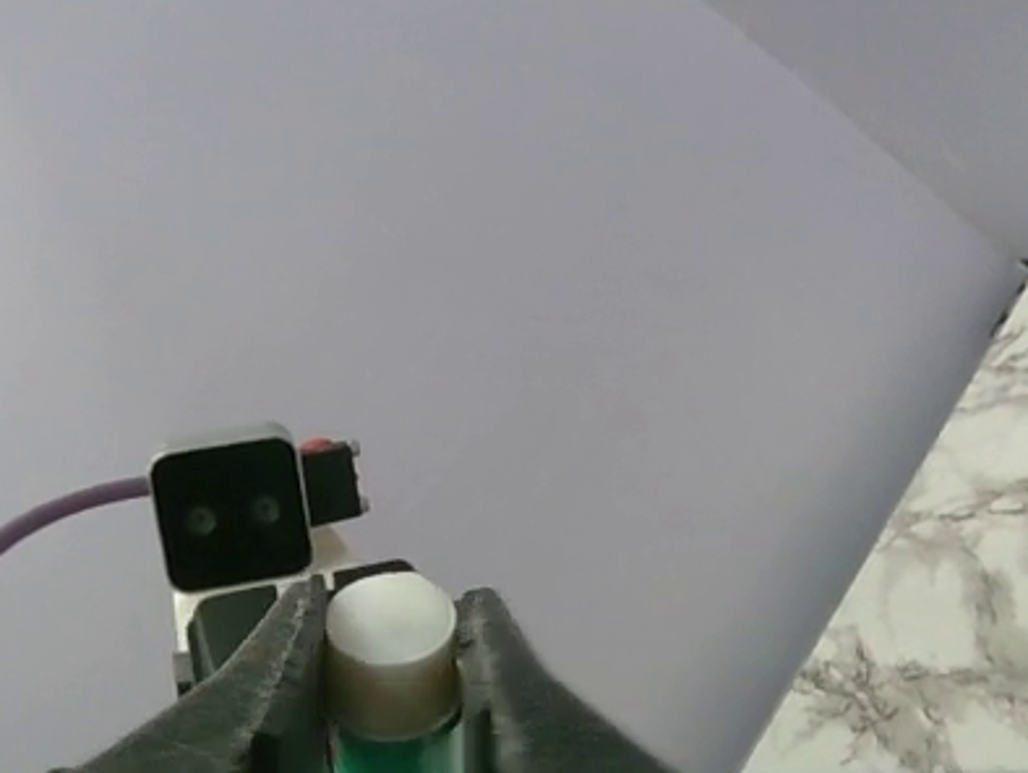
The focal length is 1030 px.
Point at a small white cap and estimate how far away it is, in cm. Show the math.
Position in the image: (390, 682)
Endpoints: (391, 573), (391, 737)
Apparent size = 737 - 573 = 164 px
Physical size: about 2.2 cm
Depth = focal length * physical size / apparent size = 1030 * 2.2 / 164 = 13.8 cm
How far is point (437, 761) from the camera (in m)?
0.14
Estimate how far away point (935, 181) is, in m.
0.81
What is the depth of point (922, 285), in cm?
83.0
